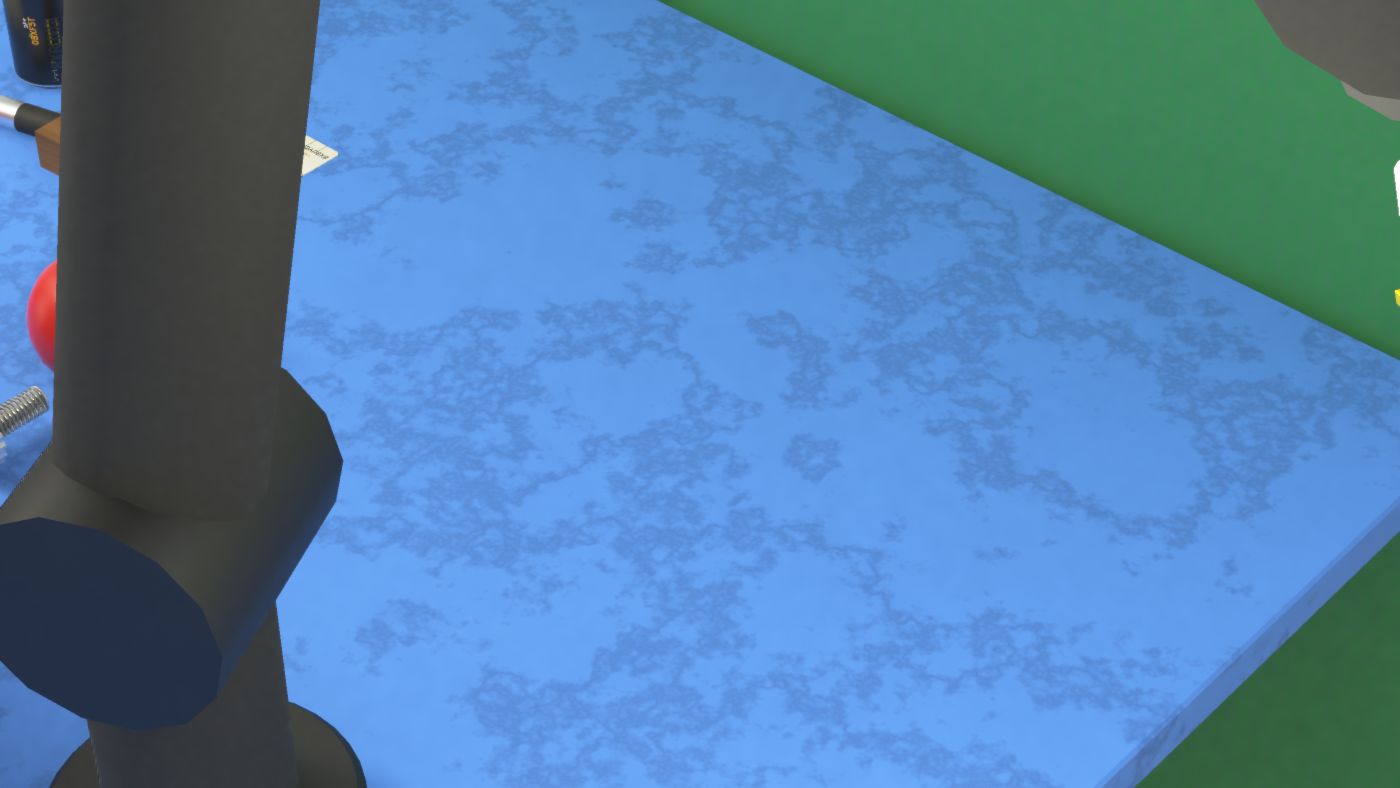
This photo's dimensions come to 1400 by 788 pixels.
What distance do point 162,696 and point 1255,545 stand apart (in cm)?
58.1

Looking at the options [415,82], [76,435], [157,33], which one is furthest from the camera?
[415,82]

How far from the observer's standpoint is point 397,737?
3.808 feet

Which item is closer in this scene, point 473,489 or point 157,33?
point 157,33

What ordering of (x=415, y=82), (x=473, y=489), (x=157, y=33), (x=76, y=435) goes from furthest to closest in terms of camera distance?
(x=415, y=82), (x=473, y=489), (x=76, y=435), (x=157, y=33)

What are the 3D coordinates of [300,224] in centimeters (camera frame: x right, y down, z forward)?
(-23.3, -9.9, 147.2)

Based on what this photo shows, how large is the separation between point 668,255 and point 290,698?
0.394m

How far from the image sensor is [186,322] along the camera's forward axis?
0.859m

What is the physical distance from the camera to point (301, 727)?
1.117 meters

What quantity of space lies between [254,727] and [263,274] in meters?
0.236

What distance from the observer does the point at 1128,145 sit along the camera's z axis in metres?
1.464

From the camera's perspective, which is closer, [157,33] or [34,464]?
[157,33]

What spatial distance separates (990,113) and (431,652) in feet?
1.749

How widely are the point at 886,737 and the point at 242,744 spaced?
1.016 feet

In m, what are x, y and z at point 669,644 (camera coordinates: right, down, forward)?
(-0.015, 0.120, 1.210)

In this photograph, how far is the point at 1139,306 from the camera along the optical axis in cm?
142.4

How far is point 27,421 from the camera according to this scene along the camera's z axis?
4.294 ft

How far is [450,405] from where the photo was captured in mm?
1346

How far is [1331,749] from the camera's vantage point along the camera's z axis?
5.202ft

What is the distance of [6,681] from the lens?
1.184 meters

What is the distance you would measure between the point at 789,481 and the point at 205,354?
48.7 centimetres

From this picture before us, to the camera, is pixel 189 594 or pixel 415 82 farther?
pixel 415 82

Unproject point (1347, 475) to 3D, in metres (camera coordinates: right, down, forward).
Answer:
(0.338, 0.042, 1.314)
